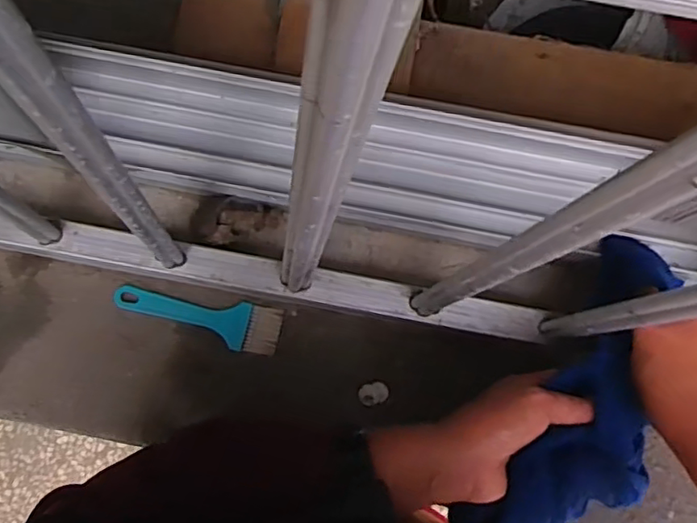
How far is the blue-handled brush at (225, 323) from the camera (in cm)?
54.5
